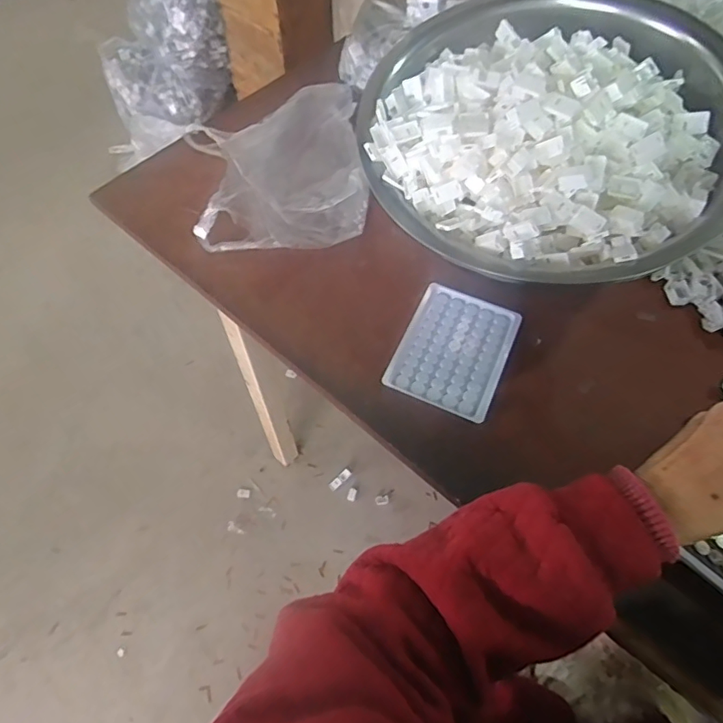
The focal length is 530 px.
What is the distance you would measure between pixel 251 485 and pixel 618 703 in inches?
32.52

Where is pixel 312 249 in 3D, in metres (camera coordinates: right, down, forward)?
(-0.052, -0.119, 0.562)

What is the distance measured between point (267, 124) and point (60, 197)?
1320 millimetres

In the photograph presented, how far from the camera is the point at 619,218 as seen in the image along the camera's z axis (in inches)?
17.20

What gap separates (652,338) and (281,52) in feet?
3.929

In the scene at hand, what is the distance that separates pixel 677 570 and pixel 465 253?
0.303 m

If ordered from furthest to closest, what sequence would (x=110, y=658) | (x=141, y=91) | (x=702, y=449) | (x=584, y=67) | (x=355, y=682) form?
1. (x=141, y=91)
2. (x=110, y=658)
3. (x=584, y=67)
4. (x=702, y=449)
5. (x=355, y=682)

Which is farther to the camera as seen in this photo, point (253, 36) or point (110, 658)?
point (253, 36)

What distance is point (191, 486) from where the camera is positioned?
1.145 meters

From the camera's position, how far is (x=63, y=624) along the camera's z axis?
1.036m

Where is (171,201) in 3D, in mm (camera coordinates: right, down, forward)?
(-212, -178, 589)

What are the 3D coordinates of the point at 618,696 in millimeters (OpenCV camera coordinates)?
(230, 300, 475)

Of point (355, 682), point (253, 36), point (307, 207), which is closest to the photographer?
point (355, 682)

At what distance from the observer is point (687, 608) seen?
16.07 inches

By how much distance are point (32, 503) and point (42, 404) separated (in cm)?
25.8

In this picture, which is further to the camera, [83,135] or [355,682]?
[83,135]

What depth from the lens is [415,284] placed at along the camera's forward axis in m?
0.547

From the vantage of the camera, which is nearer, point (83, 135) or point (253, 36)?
point (253, 36)

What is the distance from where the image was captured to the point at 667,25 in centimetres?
52.3

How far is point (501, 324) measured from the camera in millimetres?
523

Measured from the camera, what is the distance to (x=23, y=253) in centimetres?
150.4

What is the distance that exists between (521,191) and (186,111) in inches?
54.20

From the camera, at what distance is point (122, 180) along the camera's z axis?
0.596m
